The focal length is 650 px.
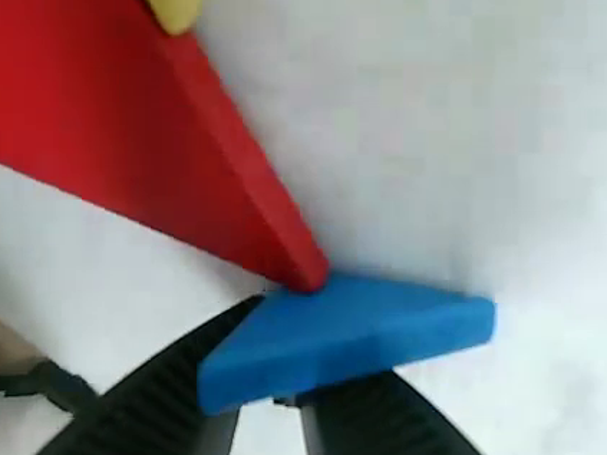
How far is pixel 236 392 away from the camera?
0.100 metres

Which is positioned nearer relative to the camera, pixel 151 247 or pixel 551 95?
pixel 551 95

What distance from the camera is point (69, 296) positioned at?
140 millimetres

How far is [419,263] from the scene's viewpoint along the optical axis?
0.106 m

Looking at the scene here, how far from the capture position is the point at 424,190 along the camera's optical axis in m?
0.098

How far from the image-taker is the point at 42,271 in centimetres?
14.0

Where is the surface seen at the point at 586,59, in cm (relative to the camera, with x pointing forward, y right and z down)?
(8.2, 3.5, -2.1)

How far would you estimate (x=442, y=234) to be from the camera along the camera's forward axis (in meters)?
0.101

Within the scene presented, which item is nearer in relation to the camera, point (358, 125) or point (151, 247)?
point (358, 125)

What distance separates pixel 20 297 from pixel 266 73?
8.5 cm

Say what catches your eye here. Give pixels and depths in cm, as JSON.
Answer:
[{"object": "red triangle", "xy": [75, 145], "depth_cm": 11.4}, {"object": "small blue triangle", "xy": [346, 333], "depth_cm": 10.0}]

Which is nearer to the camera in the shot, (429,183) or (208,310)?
(429,183)

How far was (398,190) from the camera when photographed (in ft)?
0.329

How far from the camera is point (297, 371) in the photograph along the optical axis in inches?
3.95

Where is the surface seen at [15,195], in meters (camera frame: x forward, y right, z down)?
(0.131, -0.058, -0.006)

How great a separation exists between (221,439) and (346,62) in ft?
0.207

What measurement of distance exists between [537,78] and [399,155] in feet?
0.073

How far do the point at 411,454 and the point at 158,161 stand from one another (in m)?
0.061
